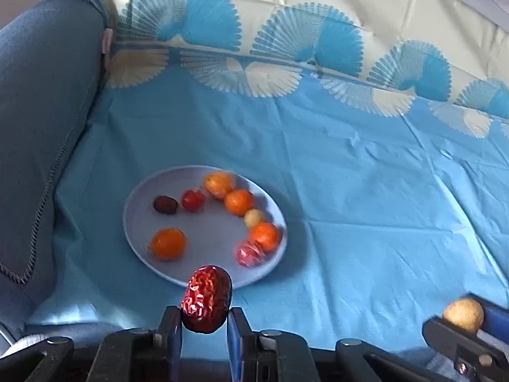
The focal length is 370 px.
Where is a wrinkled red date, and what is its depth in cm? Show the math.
Position in the image: (209, 290)
Opposite edges: (196, 332), (218, 266)
Apparent size = sqrt((218 - 196)**2 + (332 - 266)**2) = 70 px
Physical size ~ 2.8 cm
Depth = focal length * physical size / apparent size = 370 * 2.8 / 70 = 14.8 cm
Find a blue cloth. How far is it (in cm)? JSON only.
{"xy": [404, 212], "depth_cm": 52.8}
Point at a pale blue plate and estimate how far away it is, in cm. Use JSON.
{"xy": [215, 232], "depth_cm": 45.3}
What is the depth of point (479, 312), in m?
0.15
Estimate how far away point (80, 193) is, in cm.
46.5
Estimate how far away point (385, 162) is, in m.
0.61
